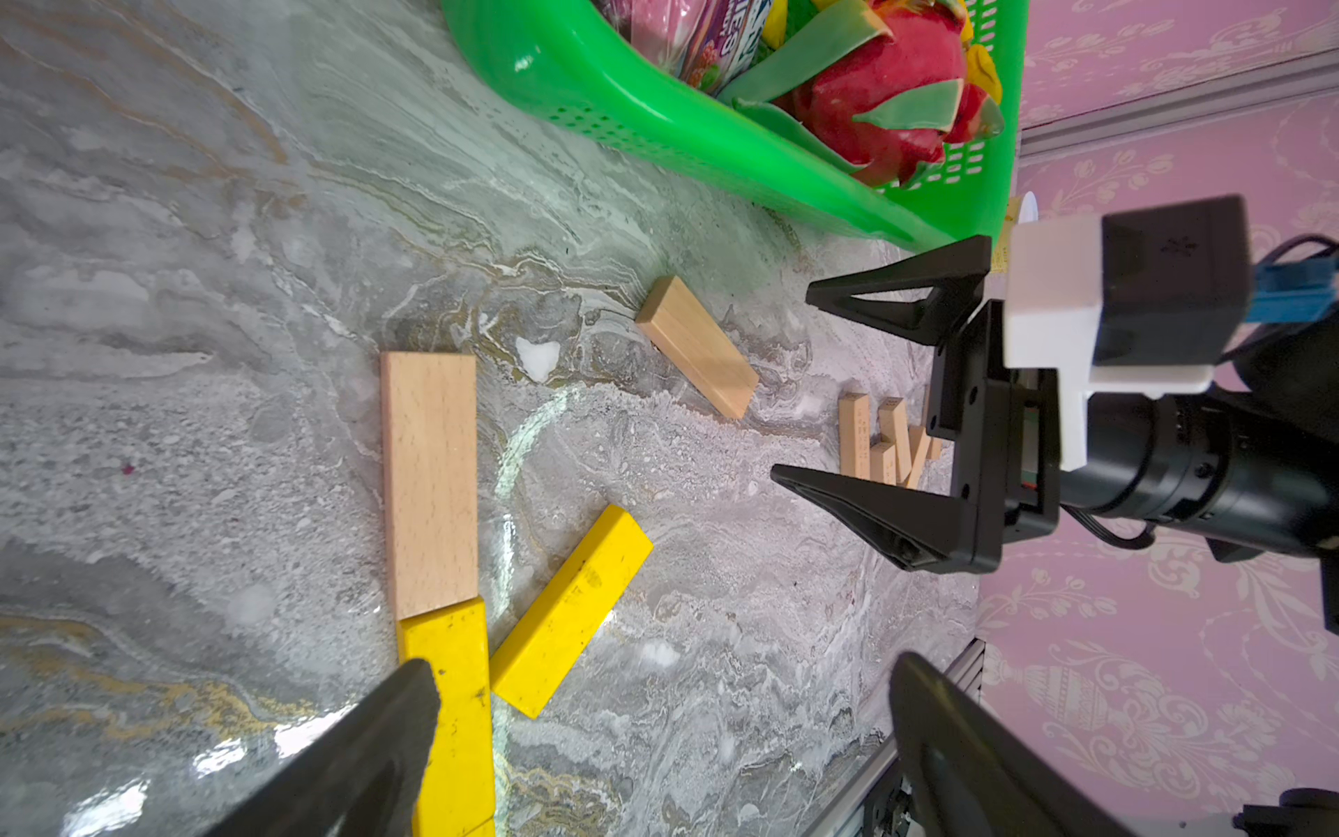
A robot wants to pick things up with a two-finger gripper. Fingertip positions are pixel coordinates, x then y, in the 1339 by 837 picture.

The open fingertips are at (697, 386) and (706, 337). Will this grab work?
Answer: No

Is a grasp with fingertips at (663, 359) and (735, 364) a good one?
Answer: No

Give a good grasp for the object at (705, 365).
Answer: [[667, 393], [716, 310]]

